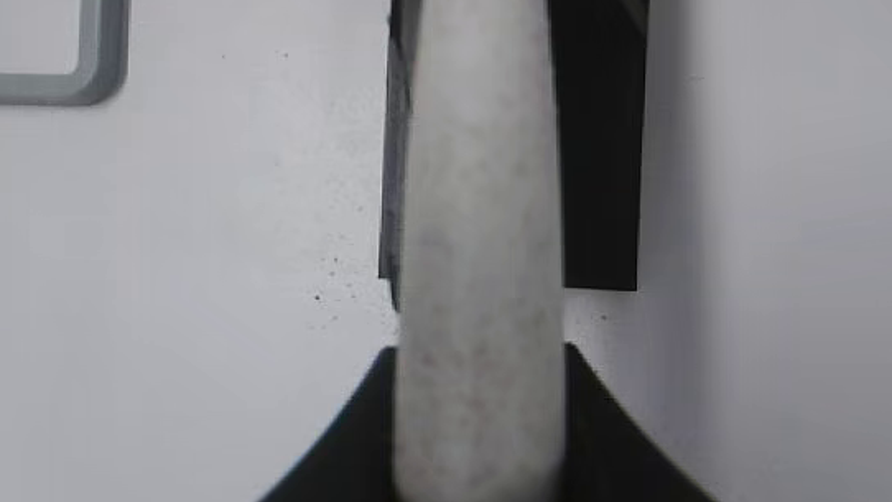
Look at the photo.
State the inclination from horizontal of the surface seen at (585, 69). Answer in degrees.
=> 5
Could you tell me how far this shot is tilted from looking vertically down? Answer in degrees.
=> 9
